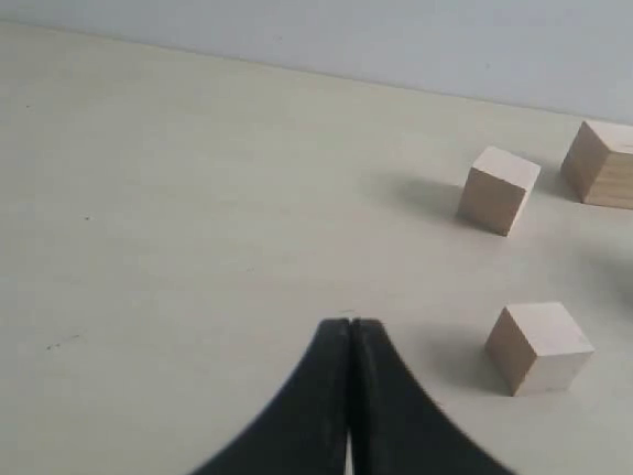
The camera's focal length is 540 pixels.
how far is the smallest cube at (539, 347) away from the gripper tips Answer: Approximately 8.7 inches
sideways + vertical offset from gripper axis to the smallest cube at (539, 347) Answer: Right 4.2 inches, then down 4.2 inches
